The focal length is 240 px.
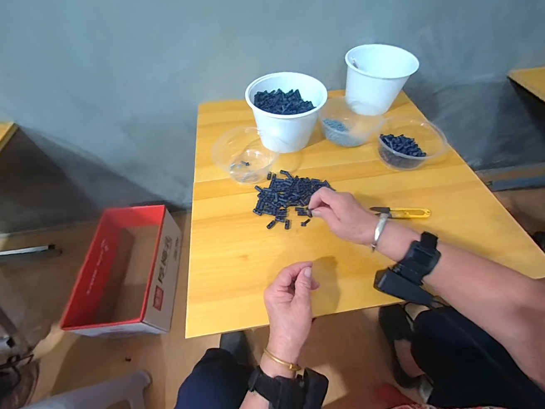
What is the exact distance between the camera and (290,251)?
1.339ft

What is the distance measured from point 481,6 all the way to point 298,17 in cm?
44.4

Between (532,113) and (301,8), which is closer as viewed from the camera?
(301,8)

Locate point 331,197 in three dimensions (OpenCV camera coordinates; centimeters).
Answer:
(8.7, -1.1, 35.0)

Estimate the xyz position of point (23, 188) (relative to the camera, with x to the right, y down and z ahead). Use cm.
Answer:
(-95.4, -6.3, 90.5)

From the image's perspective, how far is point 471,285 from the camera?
27.5cm

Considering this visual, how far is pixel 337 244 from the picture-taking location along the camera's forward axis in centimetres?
40.8

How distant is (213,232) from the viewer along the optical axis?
42.7 cm

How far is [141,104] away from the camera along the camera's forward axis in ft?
2.13

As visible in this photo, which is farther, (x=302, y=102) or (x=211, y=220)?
(x=302, y=102)

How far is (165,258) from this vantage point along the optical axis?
0.78 m

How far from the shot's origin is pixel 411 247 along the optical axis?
0.31 meters

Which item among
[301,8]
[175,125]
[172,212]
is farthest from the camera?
[172,212]

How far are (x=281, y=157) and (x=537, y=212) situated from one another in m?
1.10

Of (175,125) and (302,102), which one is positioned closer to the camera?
(302,102)

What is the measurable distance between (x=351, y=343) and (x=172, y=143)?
2.743 ft

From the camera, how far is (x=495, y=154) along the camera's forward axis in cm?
96.8

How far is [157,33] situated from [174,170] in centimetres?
40.8

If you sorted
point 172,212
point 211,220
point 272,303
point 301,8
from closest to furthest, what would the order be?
point 272,303, point 211,220, point 301,8, point 172,212

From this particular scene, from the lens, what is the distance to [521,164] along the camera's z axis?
0.99 metres

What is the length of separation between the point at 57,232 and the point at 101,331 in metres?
0.60

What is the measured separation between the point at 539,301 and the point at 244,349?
0.57 m

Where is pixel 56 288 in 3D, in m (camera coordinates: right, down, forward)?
(-0.858, 0.334, 0.939)
